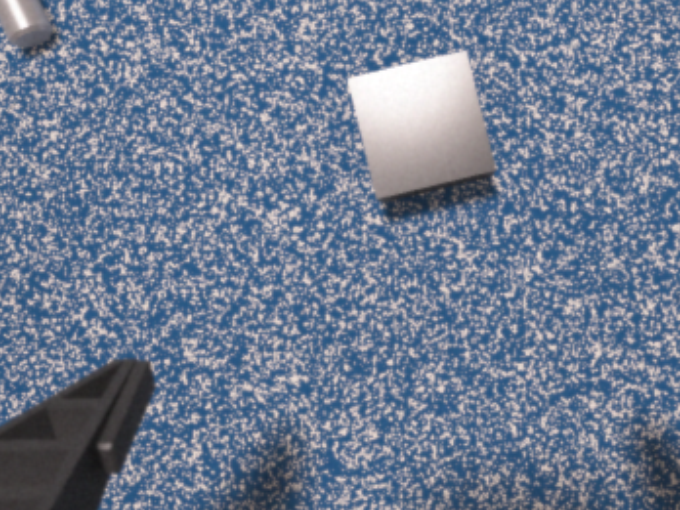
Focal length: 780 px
[request] Find the depth of the block at pixel column 423, row 127.
[reply] roughly 21.2cm
[request] Looking at this photo, what's the depth of the spot at column 518, row 165?
[reply] roughly 22.8cm
[request] what depth is the spot at column 483, row 184 at
[reply] roughly 23.0cm
[request] Depth reading at the spot at column 305, row 49?
[reply] roughly 23.6cm
[request] Depth reading at the spot at column 42, row 319?
[reply] roughly 24.8cm
[request] What's the distance to the spot at column 360, row 170 from the camera position?
[reply] roughly 23.5cm
